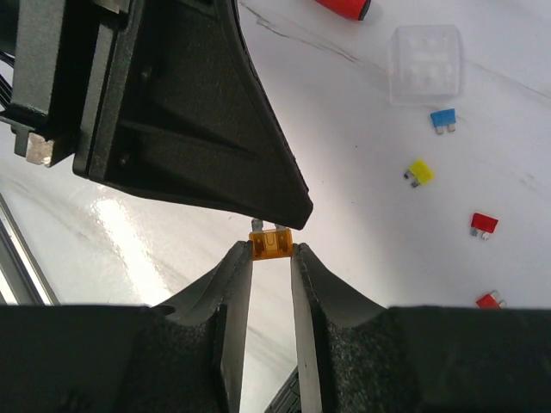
Operator: Which is the closer of the two, the surface at [138, 194] or the surface at [112, 251]?
Robot: the surface at [138, 194]
Operator: Camera distance of the surface at [188, 104]?
Robot: 11.2 centimeters
Operator: Is the surface at [241, 332] nearer than 18 centimeters to the camera or not? Yes or no?
Robot: yes
Operator: Pick the farther one: the surface at [204, 18] or the surface at [449, 228].
Robot: the surface at [449, 228]
Operator: Report the depth value at the surface at [144, 143].
Robot: 11.5 centimeters
Operator: Tell me the distance between the surface at [188, 104] and the surface at [112, 251].
Robot: 21.9 centimeters
Operator: What's the spatial distance between the surface at [204, 18] and the surface at [449, 228]?
Robot: 25.1 centimeters
